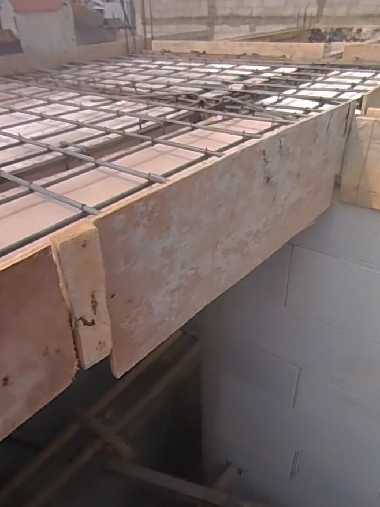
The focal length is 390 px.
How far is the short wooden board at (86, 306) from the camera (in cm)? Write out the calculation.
Edge pixels: (74, 231), (99, 361)
Actual size ~ 12.2 cm
Apparent size = sqrt((99 - 74)**2 + (361 - 231)**2) = 132 px
Depth = focal length * actual size / apparent size = 390 * 12.2 / 132 = 36.0 cm
